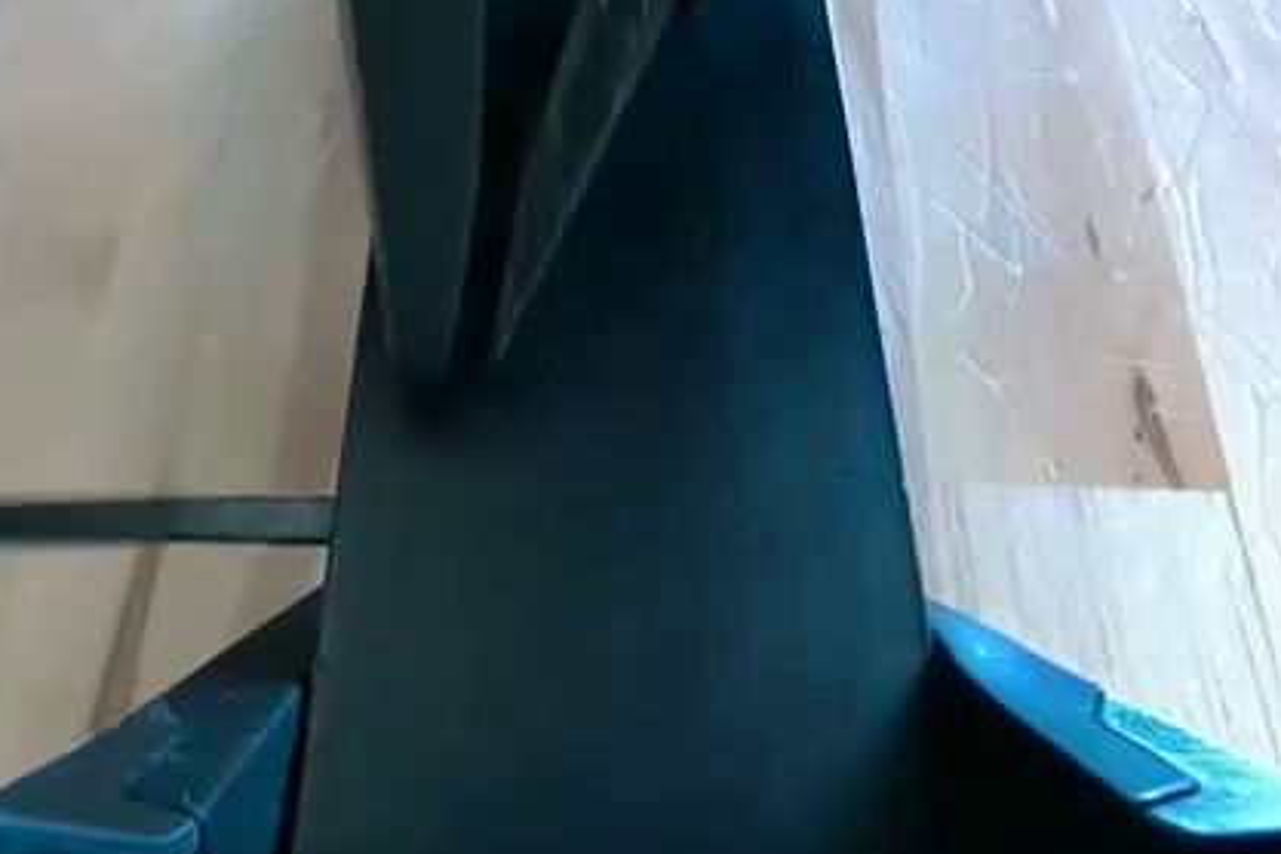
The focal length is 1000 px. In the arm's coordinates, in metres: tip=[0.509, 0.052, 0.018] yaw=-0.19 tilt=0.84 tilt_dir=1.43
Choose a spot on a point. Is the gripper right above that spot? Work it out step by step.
Point: at (425, 259)
Spot straight below the gripper: (611, 615)
Error right in the picture ≈ -0.015 m
Error up in the picture ≈ 0.014 m
Picture right, in the arm's axes = (cos(yaw), sin(yaw)) = (cos(-0.19), sin(-0.19)) = (0.982, -0.189)
Picture up, in the arm's axes = (-sin(yaw), cos(yaw)) = (0.189, 0.982)
Move = error right * picture right + error up * picture up = -0.015 * (0.982, -0.189) + 0.014 * (0.189, 0.982) = (-0.012, 0.017) m
Target = tip + move = (0.509, 0.052) + (-0.012, 0.017) = (0.497, 0.069) m
Length of the move = sqrt((-0.012)^2 + 0.017^2) = 0.021 m
Lined up (within 0.02 m)? 0.021 >= 0.02, so no
